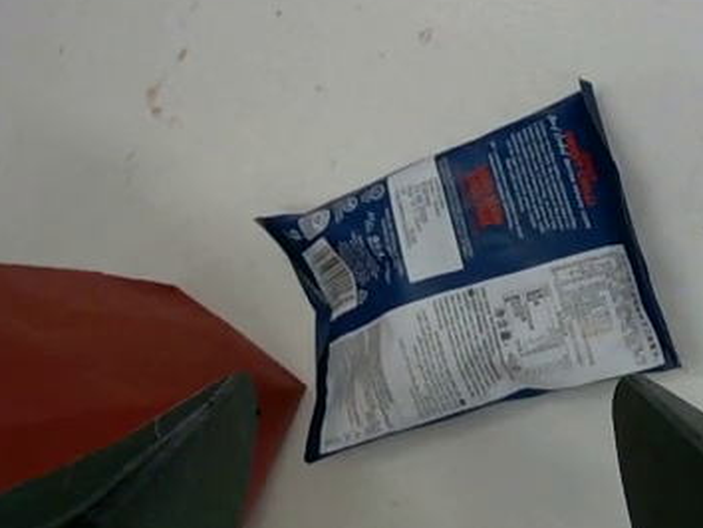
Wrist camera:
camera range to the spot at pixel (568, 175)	34 centimeters
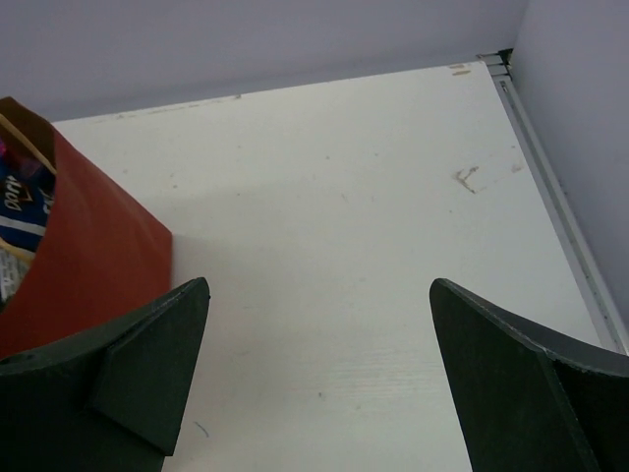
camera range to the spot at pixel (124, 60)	68 centimeters
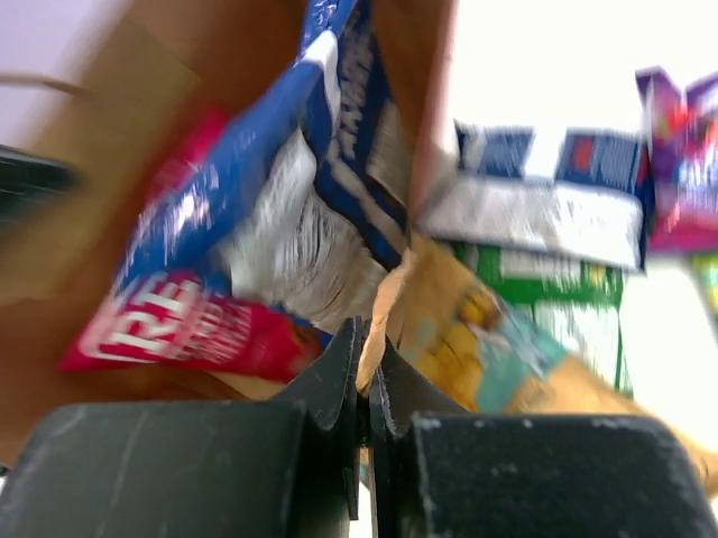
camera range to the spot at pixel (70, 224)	23 centimeters
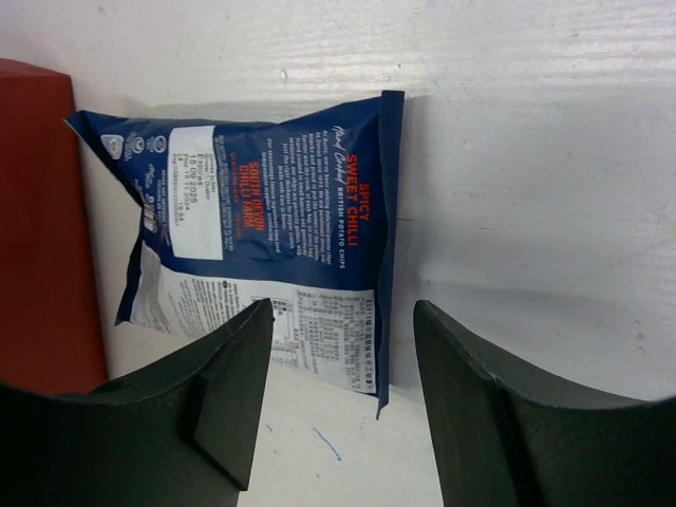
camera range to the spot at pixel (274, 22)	18 centimeters
